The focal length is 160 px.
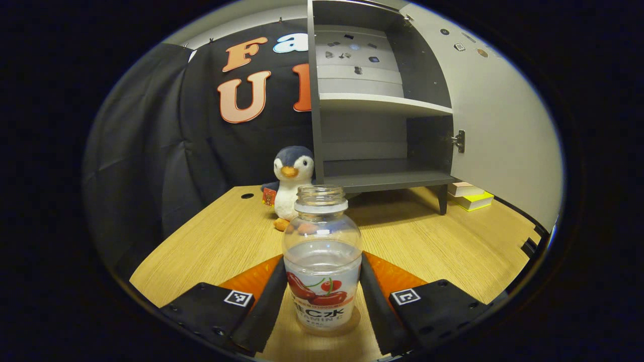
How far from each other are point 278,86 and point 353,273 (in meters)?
0.813

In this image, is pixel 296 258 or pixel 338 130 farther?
pixel 338 130

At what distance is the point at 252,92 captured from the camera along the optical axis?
61.3 cm

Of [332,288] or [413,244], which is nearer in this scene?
[332,288]

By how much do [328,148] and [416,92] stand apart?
411mm

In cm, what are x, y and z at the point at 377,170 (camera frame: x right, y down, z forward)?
(14.2, -3.4, 39.1)

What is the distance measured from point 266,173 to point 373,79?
681 millimetres

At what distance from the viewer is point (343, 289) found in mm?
100

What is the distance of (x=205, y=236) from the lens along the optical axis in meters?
0.316

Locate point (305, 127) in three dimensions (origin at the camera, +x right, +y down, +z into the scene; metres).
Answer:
(-0.071, -0.275, 0.668)

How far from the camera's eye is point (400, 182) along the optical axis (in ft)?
0.977

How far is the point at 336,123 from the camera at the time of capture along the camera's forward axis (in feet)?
1.670

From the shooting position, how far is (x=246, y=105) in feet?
2.083

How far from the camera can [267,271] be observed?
10.3 cm

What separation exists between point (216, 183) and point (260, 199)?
0.449m

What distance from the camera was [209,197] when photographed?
75.1 centimetres

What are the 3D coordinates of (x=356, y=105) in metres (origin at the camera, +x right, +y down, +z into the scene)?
(0.081, -0.202, 0.325)

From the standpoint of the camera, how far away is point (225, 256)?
10.13 inches

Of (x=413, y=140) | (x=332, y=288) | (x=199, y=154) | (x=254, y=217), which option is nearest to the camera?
(x=332, y=288)

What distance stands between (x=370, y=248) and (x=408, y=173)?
225mm

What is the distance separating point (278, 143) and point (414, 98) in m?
0.617

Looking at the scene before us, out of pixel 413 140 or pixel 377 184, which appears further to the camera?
pixel 413 140

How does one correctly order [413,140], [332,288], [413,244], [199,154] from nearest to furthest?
[332,288] < [413,244] < [413,140] < [199,154]
